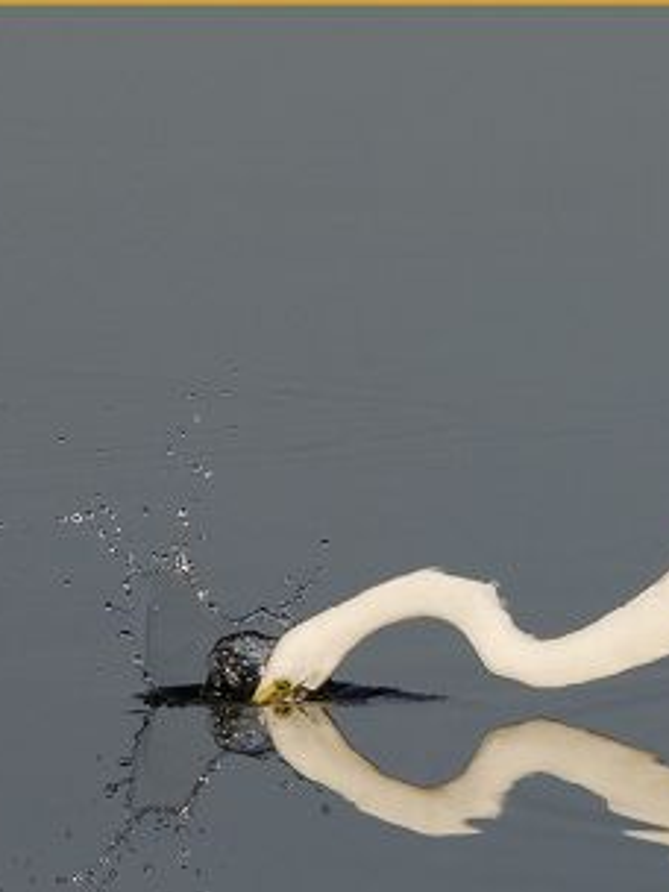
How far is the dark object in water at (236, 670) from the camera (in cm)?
1609.4
